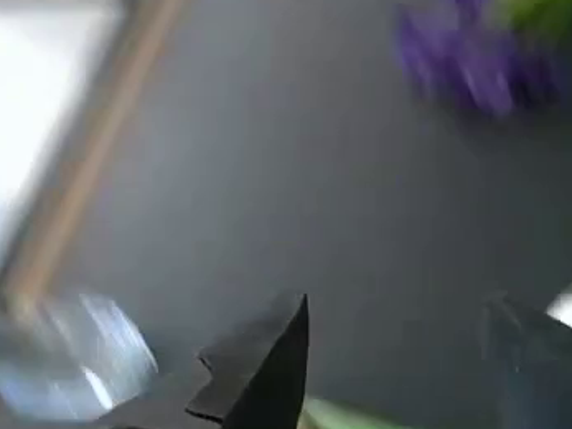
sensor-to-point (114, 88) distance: 52.5 cm
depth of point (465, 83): 34.0 cm
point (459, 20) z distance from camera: 34.9 cm
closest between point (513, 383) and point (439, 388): Point (513, 383)
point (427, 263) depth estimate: 31.3 cm
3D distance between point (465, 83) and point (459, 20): 4.6 cm
